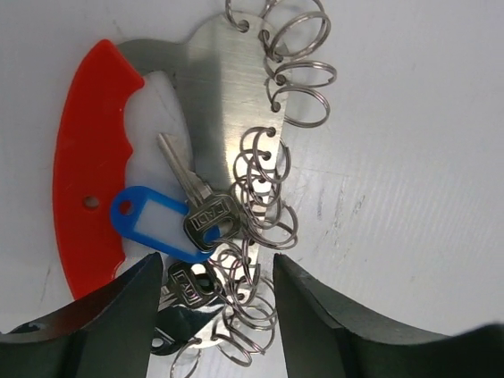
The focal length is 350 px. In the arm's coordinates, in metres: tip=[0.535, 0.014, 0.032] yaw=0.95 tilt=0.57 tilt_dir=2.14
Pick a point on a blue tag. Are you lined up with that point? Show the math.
Blue tag: at (147, 223)
Where the gripper would land: (213, 254)
Offset right in the image ≈ -0.028 m
Offset up in the image ≈ 0.017 m
Image right, in the arm's axes = (cos(yaw), sin(yaw)) = (cos(0.95), sin(0.95)) = (0.582, 0.813)
Image up, in the arm's axes = (-sin(yaw), cos(yaw)) = (-0.813, 0.582)
Move = offset right * image right + offset up * image up = -0.028 * (0.582, 0.813) + 0.017 * (-0.813, 0.582) = (-0.030, -0.013) m
Target = tip + move = (0.535, 0.014) + (-0.030, -0.013) = (0.505, 0.001) m
Length of the move = sqrt((-0.030)^2 + (-0.013)^2) = 0.033 m
Lined up (within 0.02 m)? 0.033 >= 0.02, so no
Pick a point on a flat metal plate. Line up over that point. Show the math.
Flat metal plate: at (222, 89)
Where the gripper would land: (213, 254)
Offset right in the image ≈ 0.005 m
Offset up in the image ≈ 0.067 m
Image right, in the arm's axes = (cos(yaw), sin(yaw)) = (cos(0.95), sin(0.95)) = (0.582, 0.813)
Image up, in the arm's axes = (-sin(yaw), cos(yaw)) = (-0.813, 0.582)
Move = offset right * image right + offset up * image up = 0.005 * (0.582, 0.813) + 0.067 * (-0.813, 0.582) = (-0.052, 0.043) m
Target = tip + move = (0.535, 0.014) + (-0.052, 0.043) = (0.483, 0.057) m
Length of the move = sqrt((-0.052)^2 + 0.043^2) = 0.067 m
Lined up before the move (within 0.02 m)? 0.067 >= 0.02, so no
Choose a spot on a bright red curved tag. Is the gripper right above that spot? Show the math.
Bright red curved tag: at (84, 178)
Where the gripper would land: (213, 254)
Offset right in the image ≈ -0.049 m
Offset up in the image ≈ 0.036 m
Image right, in the arm's axes = (cos(yaw), sin(yaw)) = (cos(0.95), sin(0.95)) = (0.582, 0.813)
Image up, in the arm's axes = (-sin(yaw), cos(yaw)) = (-0.813, 0.582)
Move = offset right * image right + offset up * image up = -0.049 * (0.582, 0.813) + 0.036 * (-0.813, 0.582) = (-0.058, -0.019) m
Target = tip + move = (0.535, 0.014) + (-0.058, -0.019) = (0.477, -0.005) m
Length of the move = sqrt((-0.058)^2 + (-0.019)^2) = 0.061 m
Lined up (within 0.02 m)? 0.061 >= 0.02, so no
